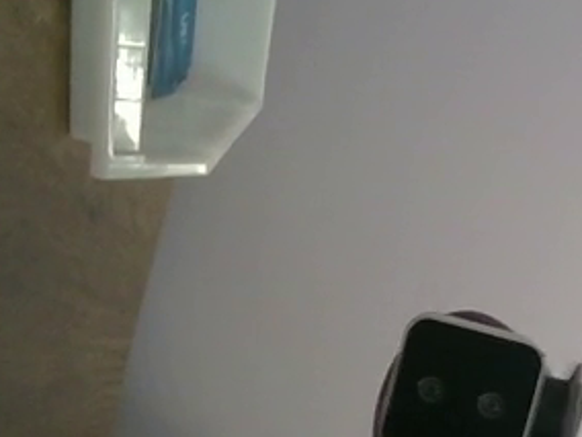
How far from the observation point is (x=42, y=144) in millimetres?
473

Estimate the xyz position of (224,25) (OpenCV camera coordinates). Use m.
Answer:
(-0.044, -0.134, 0.606)

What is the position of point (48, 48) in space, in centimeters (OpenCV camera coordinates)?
(-12.3, -8.6, 45.8)

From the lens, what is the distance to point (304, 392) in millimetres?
743

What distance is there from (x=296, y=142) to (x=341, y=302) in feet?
0.52

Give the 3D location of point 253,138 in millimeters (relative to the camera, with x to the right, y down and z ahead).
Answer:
(-33, -74, 794)

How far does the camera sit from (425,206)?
772 millimetres

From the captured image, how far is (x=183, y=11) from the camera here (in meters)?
0.58

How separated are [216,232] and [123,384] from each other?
0.16m

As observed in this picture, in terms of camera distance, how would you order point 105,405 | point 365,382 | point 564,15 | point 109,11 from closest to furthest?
point 109,11 < point 105,405 < point 365,382 < point 564,15

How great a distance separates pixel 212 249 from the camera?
77.4cm

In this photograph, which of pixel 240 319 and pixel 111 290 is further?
pixel 240 319

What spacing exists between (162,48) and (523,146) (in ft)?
1.25

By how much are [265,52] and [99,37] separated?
178 mm

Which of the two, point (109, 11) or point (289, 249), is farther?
point (289, 249)

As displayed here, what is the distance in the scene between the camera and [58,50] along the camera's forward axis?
469 millimetres

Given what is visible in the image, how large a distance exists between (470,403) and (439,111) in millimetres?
596

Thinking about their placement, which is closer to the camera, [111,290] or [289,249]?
[111,290]

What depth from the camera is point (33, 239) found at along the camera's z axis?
1.582 feet

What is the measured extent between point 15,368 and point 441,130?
458 millimetres

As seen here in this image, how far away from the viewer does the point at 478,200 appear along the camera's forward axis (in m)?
0.77

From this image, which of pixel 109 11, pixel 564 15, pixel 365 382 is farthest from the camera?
pixel 564 15

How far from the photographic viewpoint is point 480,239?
761 millimetres
